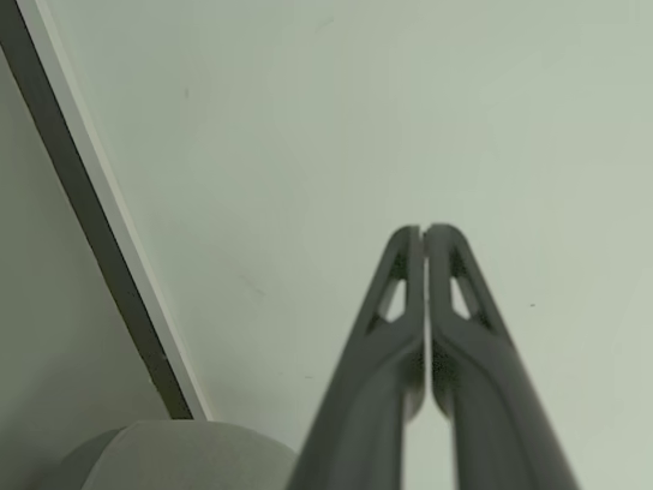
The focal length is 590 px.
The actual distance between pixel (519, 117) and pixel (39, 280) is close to 60 centimetres.
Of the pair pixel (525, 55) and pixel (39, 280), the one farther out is pixel (39, 280).
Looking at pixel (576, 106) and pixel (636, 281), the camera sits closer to pixel (576, 106).
